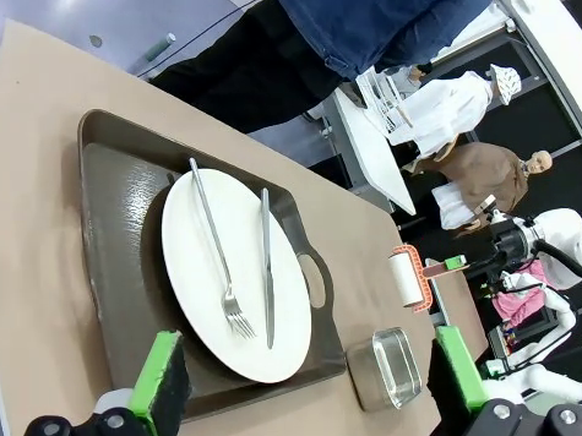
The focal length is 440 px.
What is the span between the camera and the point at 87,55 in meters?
0.440

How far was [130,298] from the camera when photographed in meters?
0.362

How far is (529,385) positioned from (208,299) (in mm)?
1978

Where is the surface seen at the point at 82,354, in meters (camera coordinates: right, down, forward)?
(-0.156, 0.102, 0.299)

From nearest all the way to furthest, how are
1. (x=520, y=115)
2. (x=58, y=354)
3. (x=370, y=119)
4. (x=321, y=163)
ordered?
1. (x=58, y=354)
2. (x=370, y=119)
3. (x=321, y=163)
4. (x=520, y=115)

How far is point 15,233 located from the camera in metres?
0.289

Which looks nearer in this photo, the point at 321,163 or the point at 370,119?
the point at 370,119

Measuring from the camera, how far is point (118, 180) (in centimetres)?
40.8

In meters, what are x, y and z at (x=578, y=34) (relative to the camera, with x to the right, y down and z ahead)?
(2.888, -1.852, 3.559)

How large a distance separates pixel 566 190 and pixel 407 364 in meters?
3.962

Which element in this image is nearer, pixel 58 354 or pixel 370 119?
pixel 58 354

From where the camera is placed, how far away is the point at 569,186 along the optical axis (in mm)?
3785

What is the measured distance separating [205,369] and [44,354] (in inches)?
6.54

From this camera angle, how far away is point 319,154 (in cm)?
340.2

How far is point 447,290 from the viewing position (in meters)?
2.338

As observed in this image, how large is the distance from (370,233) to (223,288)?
66.0 cm

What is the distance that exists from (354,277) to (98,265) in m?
0.578

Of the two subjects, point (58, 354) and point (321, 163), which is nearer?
point (58, 354)

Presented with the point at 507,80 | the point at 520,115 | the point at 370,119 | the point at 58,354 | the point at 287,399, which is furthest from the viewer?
the point at 520,115

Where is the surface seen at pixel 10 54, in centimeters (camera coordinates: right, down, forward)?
(-26.3, -15.2, 33.9)

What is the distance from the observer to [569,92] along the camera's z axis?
362.4 cm

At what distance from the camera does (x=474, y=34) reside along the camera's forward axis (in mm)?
4049

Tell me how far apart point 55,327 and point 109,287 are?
2.63 inches
